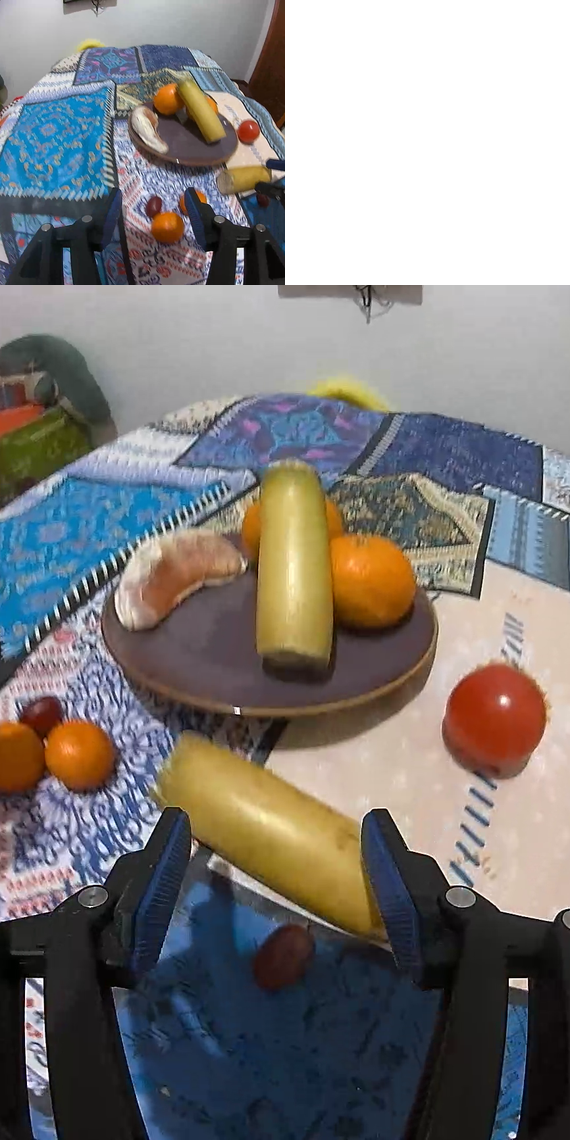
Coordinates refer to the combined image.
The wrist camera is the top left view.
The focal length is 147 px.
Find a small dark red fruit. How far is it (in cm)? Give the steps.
Pixel: (153, 206)
Endpoints: (149, 218), (158, 196)
Span in pixels = √((158 - 149)² + (218 - 196)²) = 24 px
Physical span ≈ 2.8 cm
Distance from the camera = focal length · physical span / span in pixels = 147 · 2.8 / 24 = 17.1 cm
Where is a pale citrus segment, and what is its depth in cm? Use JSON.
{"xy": [147, 129], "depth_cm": 19.9}
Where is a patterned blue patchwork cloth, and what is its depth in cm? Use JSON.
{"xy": [57, 142], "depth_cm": 20.6}
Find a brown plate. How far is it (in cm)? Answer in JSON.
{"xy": [184, 145], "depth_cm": 22.8}
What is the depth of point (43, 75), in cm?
86.4
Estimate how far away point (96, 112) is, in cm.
24.9
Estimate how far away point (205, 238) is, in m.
0.062
